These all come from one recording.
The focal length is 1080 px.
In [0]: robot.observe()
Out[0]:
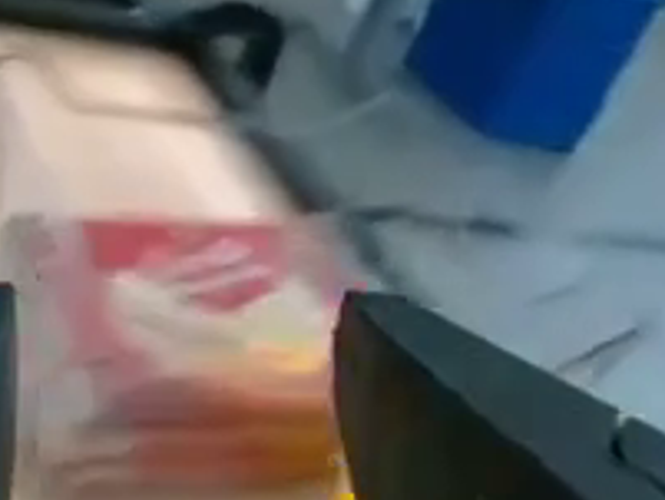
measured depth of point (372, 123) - 3.17 meters
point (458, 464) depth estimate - 0.09 meters
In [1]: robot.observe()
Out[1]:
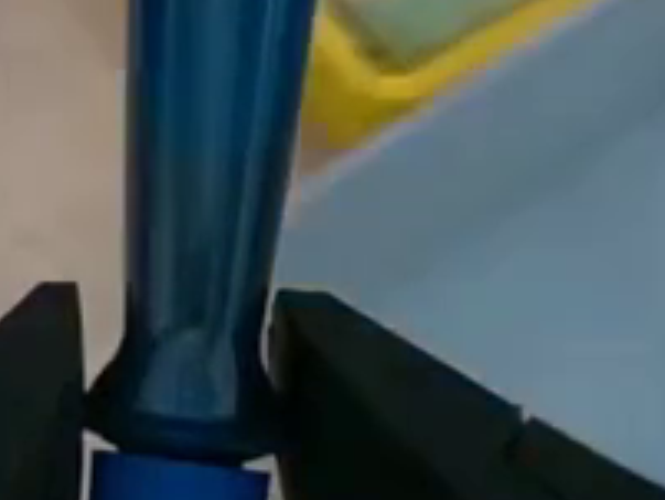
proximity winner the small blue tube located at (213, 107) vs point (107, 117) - the small blue tube located at (213, 107)
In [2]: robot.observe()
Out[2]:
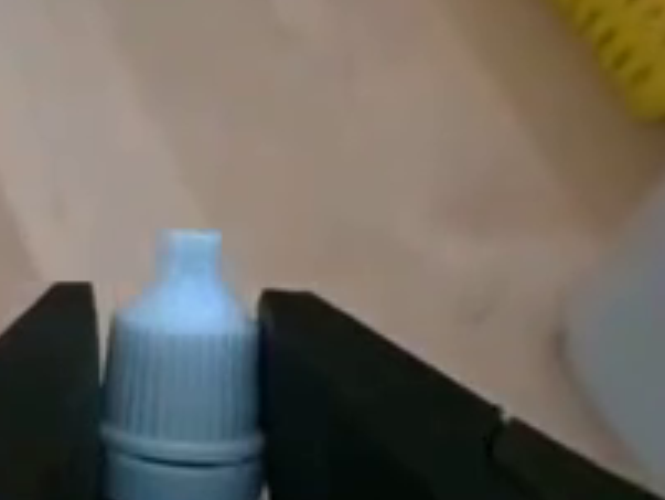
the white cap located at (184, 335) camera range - 0.10 meters
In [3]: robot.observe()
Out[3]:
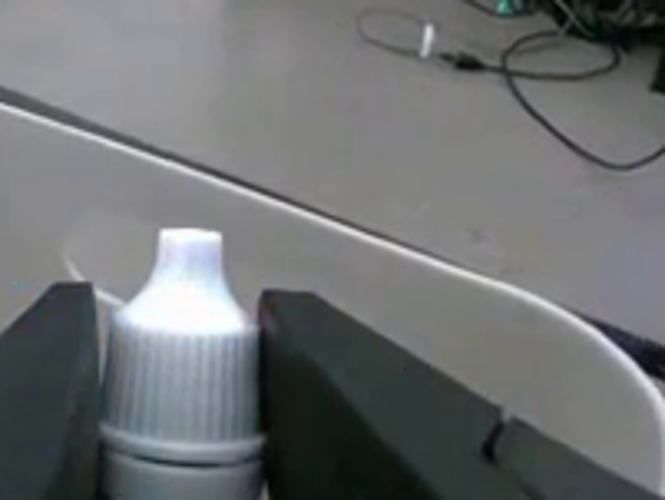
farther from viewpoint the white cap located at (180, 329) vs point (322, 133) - point (322, 133)
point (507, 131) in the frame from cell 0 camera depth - 3.47 meters
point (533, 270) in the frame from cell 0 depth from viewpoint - 2.81 meters
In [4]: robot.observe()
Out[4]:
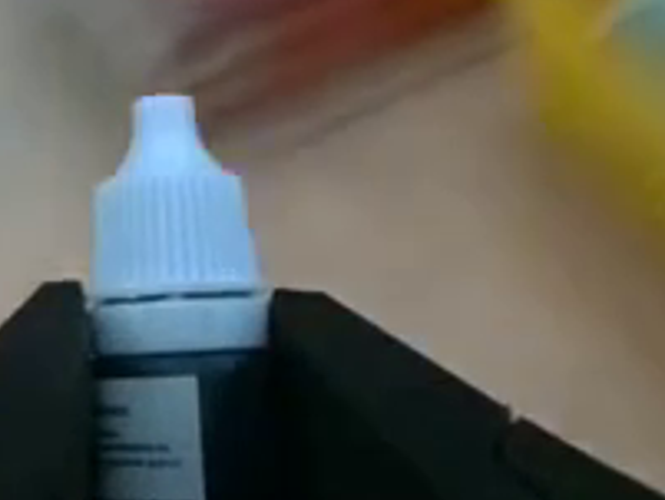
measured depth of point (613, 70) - 0.28 meters
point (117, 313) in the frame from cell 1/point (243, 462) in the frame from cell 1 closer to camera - point (243, 462) in the frame from cell 1
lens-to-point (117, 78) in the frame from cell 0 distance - 0.69 meters
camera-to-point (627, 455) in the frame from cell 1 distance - 0.23 meters
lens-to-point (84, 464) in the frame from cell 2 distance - 0.08 meters
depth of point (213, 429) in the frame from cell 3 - 0.10 meters
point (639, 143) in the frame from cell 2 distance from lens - 0.32 meters
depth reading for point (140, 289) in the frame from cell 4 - 0.10 meters
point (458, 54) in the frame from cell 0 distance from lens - 3.48 meters
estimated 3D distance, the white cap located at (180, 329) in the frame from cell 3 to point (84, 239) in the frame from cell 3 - 0.09 meters
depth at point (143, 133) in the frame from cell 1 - 0.10 meters
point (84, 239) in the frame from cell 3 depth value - 0.18 meters
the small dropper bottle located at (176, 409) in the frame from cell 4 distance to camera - 0.09 meters
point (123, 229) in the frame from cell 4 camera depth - 0.10 meters
